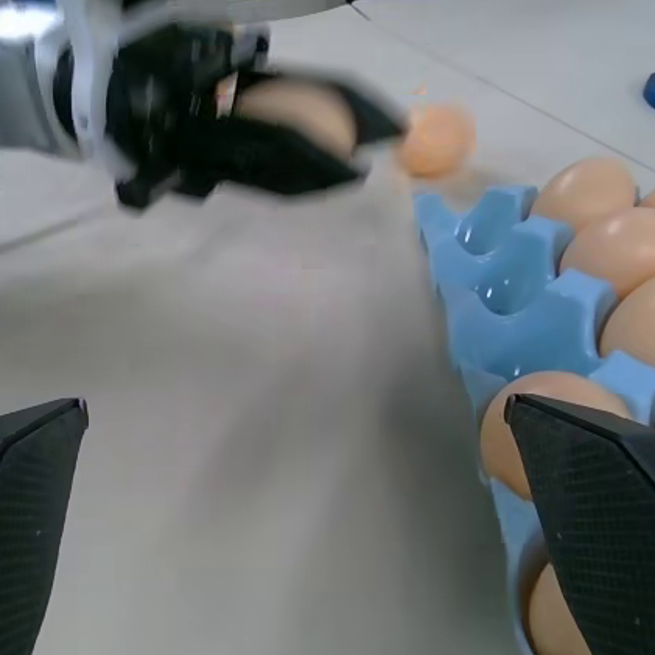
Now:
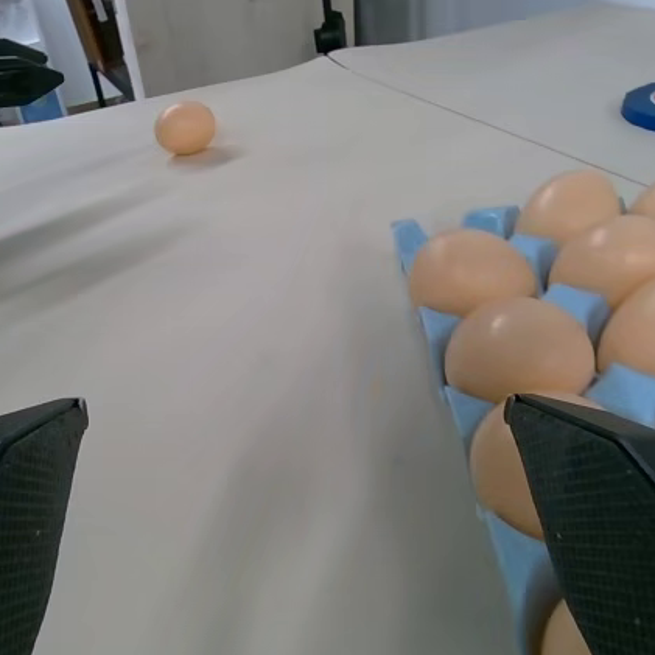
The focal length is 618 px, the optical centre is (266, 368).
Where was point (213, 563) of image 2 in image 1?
[232, 507]
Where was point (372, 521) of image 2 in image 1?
[380, 479]
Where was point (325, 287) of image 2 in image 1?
[343, 250]
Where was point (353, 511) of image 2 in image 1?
[363, 468]
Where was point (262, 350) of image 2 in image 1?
[279, 309]
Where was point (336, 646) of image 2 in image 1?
[344, 588]
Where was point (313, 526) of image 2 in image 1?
[325, 479]
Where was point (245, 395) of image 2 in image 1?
[262, 352]
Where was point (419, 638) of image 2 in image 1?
[419, 585]
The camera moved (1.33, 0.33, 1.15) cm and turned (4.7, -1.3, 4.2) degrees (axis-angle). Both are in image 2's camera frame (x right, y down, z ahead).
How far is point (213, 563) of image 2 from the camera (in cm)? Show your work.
In image 1: (232, 507)
Lens distortion: small
Without the rotation = (232, 507) rotated by (-4.7, 1.3, -4.2) degrees = (258, 563)
Shift in x = 258 - 213 = 45 px
Pixels from centre = 258 - 266 = -8 px
Depth = (focal length * move right - pixels from centre * move ahead) / shift = (618 * 1.33 - (-8) * 1.15) / 45 = (821.94 - (-9.2)) / 45 = 831.14 / 45 = 18.5 cm
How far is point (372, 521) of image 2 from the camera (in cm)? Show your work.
In image 1: (380, 479)
Lens distortion: small
Without the rotation = (380, 479) rotated by (-4.7, 1.3, -4.2) degrees = (407, 523)
Shift in x = 407 - 372 = 35 px
Pixels from centre = 407 - 266 = 141 px
Depth = (focal length * move right - pixels from centre * move ahead) / shift = (618 * 1.33 - 141 * 1.15) / 35 = (821.94 - 162.15) / 35 = 659.79 / 35 = 18.9 cm
